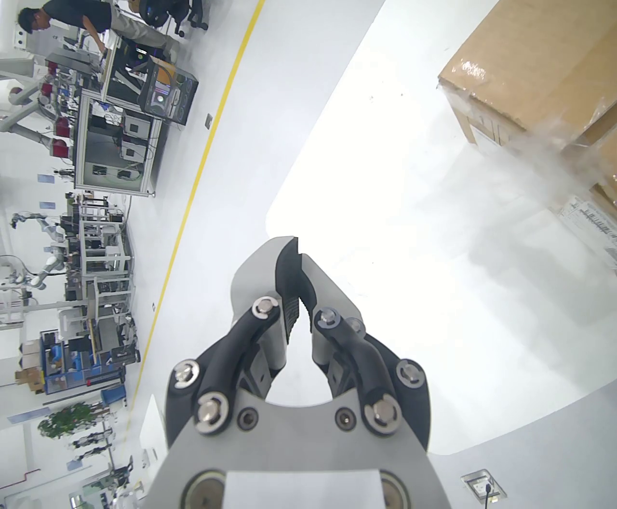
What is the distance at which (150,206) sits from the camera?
3150 mm

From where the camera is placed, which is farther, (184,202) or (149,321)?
(149,321)

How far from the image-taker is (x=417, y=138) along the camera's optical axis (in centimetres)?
34.2

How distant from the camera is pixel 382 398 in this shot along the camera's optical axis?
63mm

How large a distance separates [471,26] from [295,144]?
1.13m

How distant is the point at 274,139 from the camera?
4.735 ft

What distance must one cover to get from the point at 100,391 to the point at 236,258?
155.89 inches

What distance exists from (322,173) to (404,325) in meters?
0.32

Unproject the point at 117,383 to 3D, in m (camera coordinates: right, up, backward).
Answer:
(-3.098, -2.166, -3.721)

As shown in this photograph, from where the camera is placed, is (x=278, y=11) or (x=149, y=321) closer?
(x=278, y=11)

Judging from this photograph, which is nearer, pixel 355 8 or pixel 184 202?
pixel 355 8

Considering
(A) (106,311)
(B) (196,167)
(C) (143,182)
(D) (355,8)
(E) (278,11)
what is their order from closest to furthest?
(D) (355,8) → (E) (278,11) → (B) (196,167) → (C) (143,182) → (A) (106,311)

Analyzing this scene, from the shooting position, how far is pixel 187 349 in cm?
245.1

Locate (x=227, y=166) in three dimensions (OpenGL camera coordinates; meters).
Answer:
(-0.567, 0.719, -1.806)

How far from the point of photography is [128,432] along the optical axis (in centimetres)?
391.6

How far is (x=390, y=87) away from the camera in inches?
14.39

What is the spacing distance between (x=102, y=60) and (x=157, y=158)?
1.11 m

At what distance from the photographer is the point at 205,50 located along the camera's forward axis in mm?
2047

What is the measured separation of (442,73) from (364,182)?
0.22m

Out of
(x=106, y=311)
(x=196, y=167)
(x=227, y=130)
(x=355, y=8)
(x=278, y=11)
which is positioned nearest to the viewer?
(x=355, y=8)

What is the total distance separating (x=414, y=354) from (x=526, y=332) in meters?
0.14

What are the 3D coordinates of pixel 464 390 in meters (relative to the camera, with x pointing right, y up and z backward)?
(0.229, -0.185, -0.304)

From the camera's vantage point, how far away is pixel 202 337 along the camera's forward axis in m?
2.20
